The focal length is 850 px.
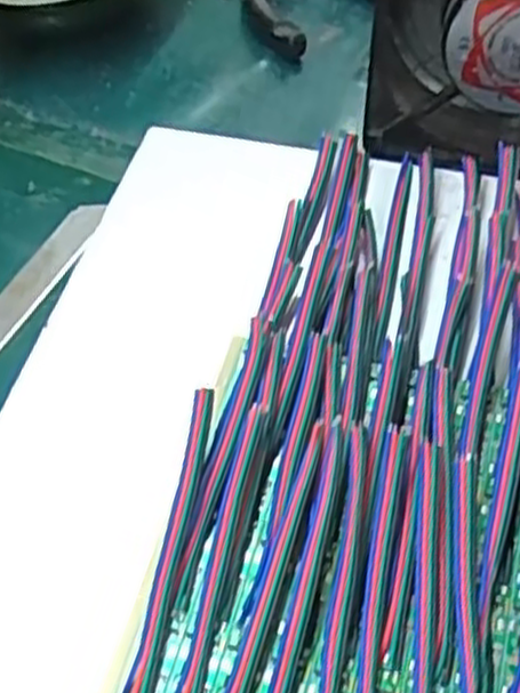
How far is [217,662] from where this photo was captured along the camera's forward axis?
8.93 inches

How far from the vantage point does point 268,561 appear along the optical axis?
243 mm

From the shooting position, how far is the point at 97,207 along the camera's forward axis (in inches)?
15.01

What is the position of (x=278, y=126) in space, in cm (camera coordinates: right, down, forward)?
(0.8, -10.5, 41.9)

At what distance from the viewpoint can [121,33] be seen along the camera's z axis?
1.505 feet

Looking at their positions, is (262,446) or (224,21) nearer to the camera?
(262,446)

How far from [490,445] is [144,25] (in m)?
0.311

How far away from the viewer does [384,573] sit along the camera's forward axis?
9.36 inches

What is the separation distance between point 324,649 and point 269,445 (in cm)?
6.4

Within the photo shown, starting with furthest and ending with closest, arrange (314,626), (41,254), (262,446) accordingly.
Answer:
(41,254), (262,446), (314,626)

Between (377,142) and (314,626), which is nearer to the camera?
(314,626)

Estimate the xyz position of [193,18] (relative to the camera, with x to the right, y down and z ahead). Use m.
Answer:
(-0.036, -0.174, 0.465)

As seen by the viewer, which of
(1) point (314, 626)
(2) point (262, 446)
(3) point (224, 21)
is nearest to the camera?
(1) point (314, 626)

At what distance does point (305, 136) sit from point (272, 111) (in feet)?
0.069

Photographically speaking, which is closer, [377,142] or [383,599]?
[383,599]

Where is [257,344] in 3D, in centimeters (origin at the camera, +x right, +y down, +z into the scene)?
(-0.1, 0.0, 27.3)

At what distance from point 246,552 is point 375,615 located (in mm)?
41

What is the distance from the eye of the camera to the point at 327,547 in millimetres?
245

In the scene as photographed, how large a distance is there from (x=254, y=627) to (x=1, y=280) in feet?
0.648

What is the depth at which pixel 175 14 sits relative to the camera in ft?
1.538

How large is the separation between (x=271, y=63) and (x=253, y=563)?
28.4 cm

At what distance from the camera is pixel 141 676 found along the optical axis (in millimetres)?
223

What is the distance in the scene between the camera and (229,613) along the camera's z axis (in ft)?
0.772
